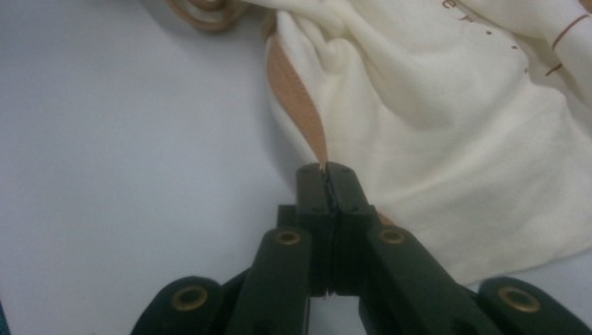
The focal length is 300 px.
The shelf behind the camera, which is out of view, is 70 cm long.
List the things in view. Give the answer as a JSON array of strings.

["cream fabric with brown trim", "dark gripper", "brown looped object", "white surface"]

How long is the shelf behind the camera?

70 cm long

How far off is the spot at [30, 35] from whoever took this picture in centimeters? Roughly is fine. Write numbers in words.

fifteen centimetres

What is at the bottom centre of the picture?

It is a dark robotic gripper with brass-coloured round fittings at its joints.

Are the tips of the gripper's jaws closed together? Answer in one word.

Yes

